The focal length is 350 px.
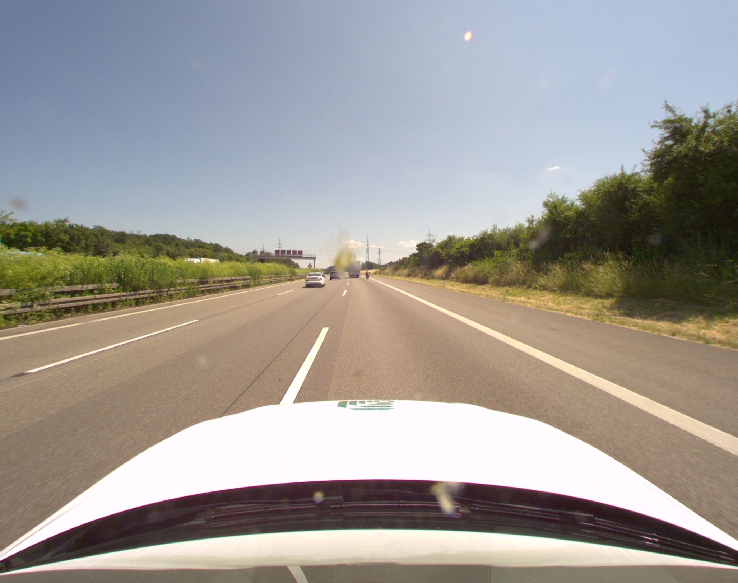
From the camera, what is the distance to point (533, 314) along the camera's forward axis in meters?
11.6

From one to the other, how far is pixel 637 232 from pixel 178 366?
19.2 m

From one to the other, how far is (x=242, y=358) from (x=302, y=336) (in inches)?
80.2

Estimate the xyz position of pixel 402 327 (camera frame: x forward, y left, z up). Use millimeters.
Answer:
(9424, -886, -936)

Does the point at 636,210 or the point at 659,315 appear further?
the point at 636,210

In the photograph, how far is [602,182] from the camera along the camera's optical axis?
58.2 ft

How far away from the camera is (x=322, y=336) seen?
8198mm

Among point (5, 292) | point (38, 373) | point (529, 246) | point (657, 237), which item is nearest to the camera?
point (38, 373)

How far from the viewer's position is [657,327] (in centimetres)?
851

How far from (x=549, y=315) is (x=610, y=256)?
668 cm

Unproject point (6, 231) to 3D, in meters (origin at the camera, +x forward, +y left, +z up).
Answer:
(34.86, 37.66, 6.14)

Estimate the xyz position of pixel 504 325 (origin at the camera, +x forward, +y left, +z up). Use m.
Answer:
(9.49, -3.60, -0.86)

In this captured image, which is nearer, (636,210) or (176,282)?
(636,210)

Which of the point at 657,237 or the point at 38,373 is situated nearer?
the point at 38,373

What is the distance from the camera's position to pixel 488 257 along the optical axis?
35.6 metres

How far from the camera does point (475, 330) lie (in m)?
8.74

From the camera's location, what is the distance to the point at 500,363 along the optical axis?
18.5 feet

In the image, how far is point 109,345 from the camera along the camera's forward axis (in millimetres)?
7598

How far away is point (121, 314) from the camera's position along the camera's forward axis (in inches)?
544

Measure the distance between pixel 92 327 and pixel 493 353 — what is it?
11534 millimetres

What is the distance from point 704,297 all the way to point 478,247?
27403mm

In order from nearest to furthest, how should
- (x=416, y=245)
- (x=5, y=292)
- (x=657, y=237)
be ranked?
(x=5, y=292)
(x=657, y=237)
(x=416, y=245)

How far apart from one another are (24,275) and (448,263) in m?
41.4
